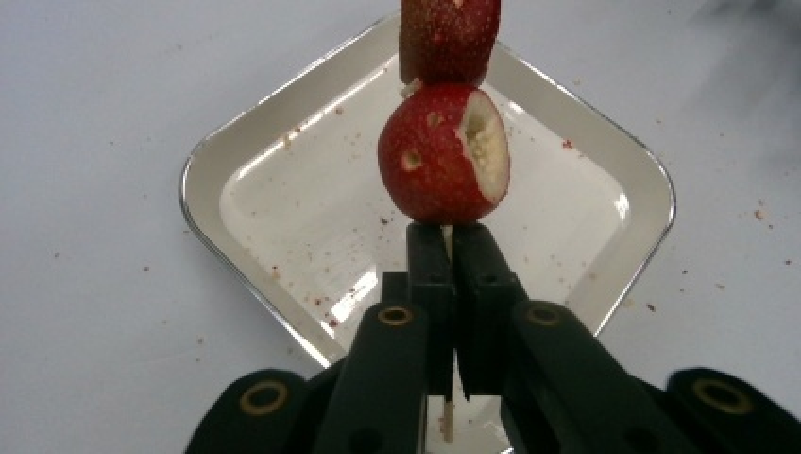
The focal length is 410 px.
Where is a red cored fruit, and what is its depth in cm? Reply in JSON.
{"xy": [443, 148], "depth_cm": 8.0}
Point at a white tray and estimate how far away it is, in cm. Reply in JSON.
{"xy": [289, 212], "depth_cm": 16.0}
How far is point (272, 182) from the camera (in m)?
0.165
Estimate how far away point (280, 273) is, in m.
0.150
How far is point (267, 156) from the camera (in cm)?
17.0
